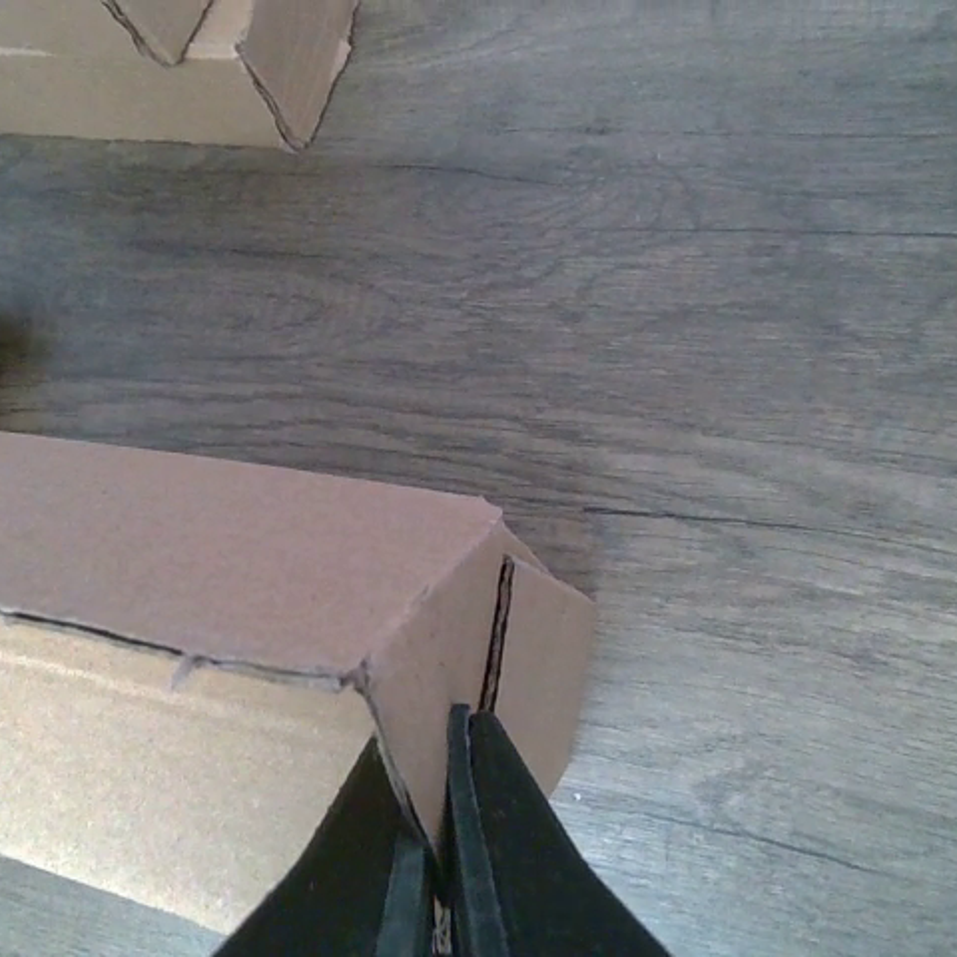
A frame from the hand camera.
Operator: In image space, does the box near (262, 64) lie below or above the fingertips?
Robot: Above.
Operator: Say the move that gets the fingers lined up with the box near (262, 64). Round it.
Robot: Left: 7 cm, then up: 9 cm.
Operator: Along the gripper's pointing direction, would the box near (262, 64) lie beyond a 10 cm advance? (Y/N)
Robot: Y.
